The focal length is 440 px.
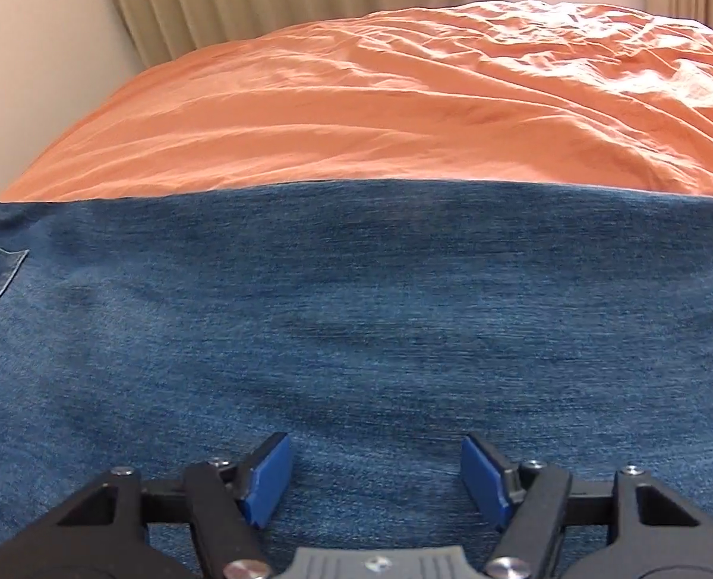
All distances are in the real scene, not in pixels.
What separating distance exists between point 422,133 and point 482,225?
0.134m

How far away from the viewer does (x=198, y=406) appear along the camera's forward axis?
0.190 metres

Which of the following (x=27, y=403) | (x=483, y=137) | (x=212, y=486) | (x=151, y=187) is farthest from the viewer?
(x=151, y=187)

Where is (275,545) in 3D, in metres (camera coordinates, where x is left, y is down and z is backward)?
(0.027, 0.083, -0.127)

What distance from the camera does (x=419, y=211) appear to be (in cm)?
24.6

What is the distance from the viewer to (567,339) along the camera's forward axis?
18.0 centimetres

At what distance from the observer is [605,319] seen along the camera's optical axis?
0.183 metres

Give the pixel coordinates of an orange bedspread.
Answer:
(445,98)

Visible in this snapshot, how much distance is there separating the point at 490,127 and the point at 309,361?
9.27 inches

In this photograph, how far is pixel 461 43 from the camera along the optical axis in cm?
53.4

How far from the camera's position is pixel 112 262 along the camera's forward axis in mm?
298

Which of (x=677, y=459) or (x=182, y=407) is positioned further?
(x=182, y=407)

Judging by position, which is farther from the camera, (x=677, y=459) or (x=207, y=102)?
(x=207, y=102)

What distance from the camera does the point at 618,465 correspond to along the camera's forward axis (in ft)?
0.439

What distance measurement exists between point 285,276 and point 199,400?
8.4cm

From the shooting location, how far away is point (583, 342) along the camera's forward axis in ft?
0.582

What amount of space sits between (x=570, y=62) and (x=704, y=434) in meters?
0.470

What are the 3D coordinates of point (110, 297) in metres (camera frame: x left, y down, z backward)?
(0.165, 0.001, -0.267)
